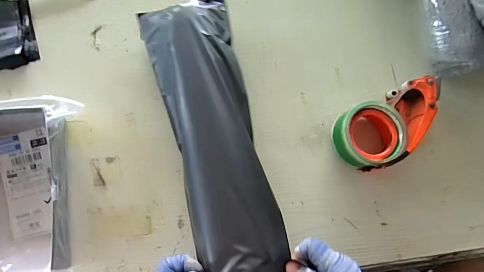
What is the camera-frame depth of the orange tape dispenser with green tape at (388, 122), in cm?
44.8
